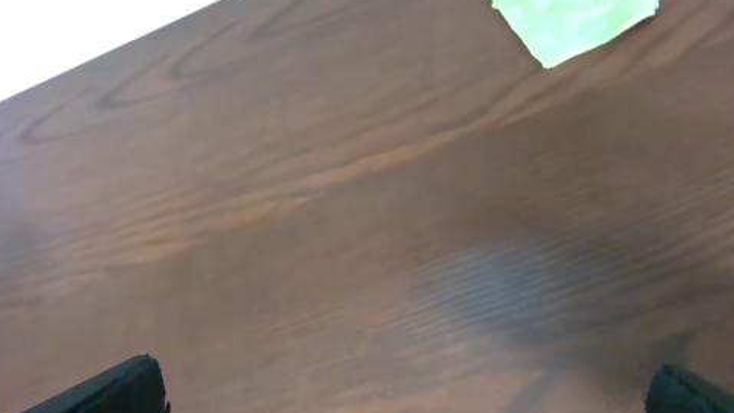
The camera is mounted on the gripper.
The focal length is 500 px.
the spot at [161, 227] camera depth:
44.5 centimetres
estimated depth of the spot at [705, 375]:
24.1 centimetres
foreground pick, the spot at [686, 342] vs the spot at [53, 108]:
the spot at [686, 342]
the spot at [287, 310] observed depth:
35.4 centimetres
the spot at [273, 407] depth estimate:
31.9 centimetres
